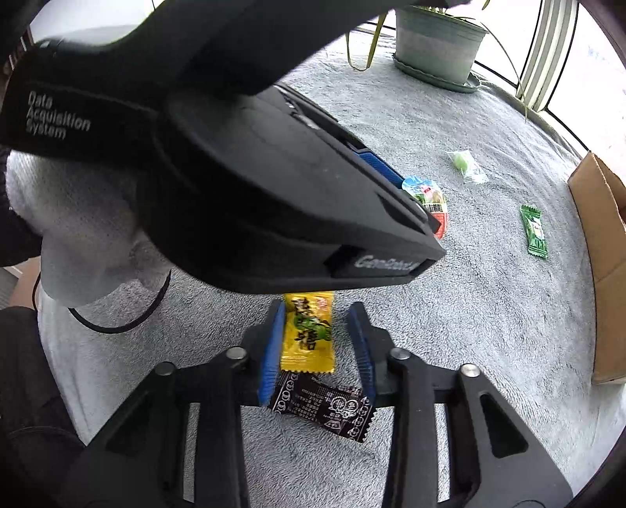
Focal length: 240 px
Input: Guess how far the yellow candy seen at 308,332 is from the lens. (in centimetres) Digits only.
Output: 11.4
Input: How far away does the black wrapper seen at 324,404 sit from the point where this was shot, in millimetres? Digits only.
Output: 95
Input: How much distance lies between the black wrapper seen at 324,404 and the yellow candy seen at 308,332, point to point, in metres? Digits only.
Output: 0.037
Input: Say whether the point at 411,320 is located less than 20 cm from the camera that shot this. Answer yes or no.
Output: yes
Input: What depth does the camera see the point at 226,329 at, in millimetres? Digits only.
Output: 123
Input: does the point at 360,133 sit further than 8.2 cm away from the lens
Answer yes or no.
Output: yes
